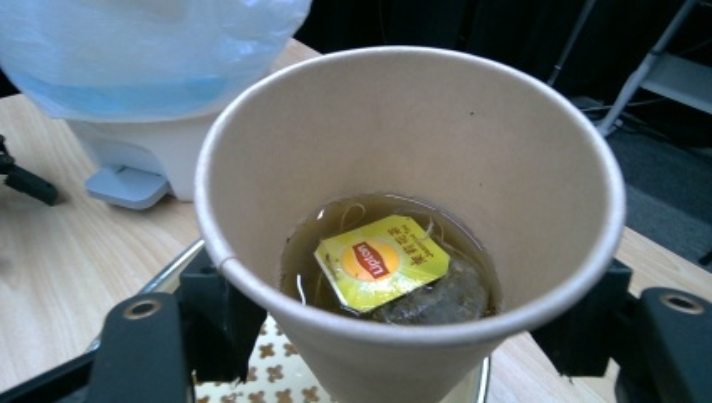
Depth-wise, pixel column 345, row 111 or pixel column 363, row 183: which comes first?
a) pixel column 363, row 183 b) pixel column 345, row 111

b

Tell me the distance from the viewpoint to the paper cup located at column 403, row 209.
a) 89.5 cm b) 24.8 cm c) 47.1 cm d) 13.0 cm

d

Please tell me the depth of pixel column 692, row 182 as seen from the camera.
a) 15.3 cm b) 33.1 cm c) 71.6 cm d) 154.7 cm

d

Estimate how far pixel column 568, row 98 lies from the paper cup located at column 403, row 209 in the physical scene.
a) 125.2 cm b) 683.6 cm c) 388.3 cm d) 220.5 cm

d

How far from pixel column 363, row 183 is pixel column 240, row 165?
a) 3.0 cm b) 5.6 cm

b

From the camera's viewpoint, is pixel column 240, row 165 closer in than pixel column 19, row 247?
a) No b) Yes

b

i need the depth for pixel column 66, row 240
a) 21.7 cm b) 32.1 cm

b

